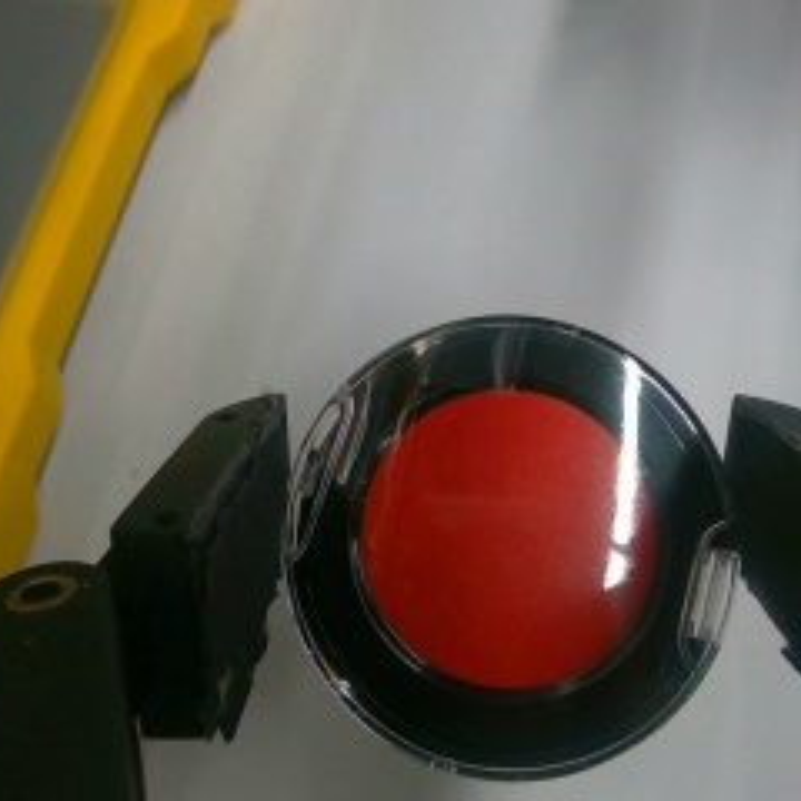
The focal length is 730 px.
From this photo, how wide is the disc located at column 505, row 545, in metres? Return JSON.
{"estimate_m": 0.034}
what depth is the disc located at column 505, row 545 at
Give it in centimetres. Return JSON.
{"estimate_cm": 8.4}
